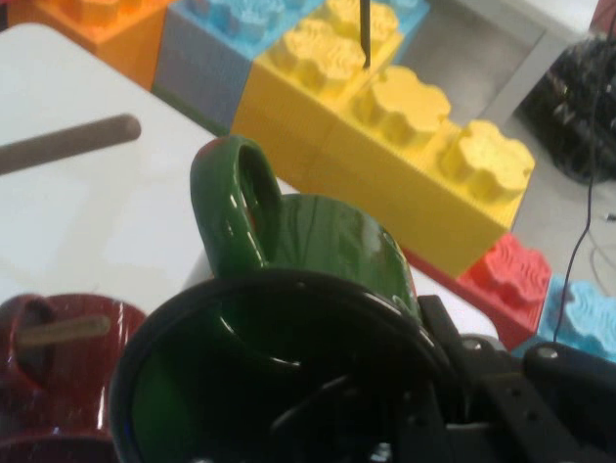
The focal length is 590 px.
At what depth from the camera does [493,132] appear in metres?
0.95

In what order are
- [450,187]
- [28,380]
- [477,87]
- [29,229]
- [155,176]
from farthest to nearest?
1. [477,87]
2. [450,187]
3. [155,176]
4. [29,229]
5. [28,380]

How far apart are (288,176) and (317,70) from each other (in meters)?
0.20

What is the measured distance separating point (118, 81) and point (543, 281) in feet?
2.62

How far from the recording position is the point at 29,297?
12.16 inches

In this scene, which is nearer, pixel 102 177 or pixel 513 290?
pixel 102 177

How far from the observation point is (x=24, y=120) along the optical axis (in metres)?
0.56

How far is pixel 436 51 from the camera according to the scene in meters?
2.37

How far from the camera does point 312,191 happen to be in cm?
103.8

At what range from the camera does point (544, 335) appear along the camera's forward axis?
1.08 m

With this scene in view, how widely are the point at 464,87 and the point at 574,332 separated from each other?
4.519ft

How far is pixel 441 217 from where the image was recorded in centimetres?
93.7

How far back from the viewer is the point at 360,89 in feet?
3.26

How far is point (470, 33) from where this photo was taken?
2541mm

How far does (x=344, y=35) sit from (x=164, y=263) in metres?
0.67

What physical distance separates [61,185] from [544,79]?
2.02m

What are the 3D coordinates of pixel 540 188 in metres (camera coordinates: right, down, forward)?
(0.825, -0.153, 2.115)

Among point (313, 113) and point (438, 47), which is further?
point (438, 47)

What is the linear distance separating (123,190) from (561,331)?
897mm

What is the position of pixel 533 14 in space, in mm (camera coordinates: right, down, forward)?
(469, -453, 1243)

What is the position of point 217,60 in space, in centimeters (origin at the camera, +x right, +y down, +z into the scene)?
(-14.9, -28.2, 97.6)

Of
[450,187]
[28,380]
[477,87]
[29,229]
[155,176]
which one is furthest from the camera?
[477,87]
